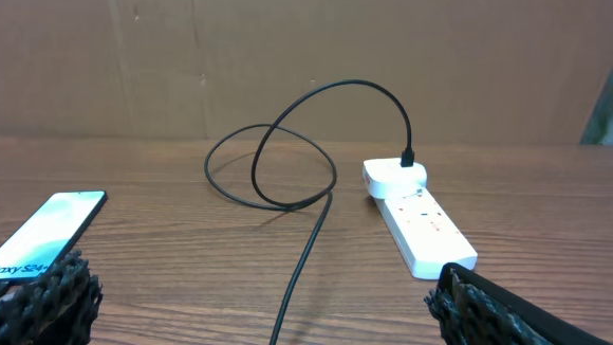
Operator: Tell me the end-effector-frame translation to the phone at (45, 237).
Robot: left 256 mm; down 175 mm; forward 236 mm
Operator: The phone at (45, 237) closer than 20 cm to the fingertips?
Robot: no
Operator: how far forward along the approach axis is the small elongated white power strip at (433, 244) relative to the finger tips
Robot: 197 mm
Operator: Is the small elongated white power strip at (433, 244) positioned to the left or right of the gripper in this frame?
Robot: right
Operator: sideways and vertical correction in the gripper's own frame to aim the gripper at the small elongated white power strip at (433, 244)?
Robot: right 158 mm; down 150 mm
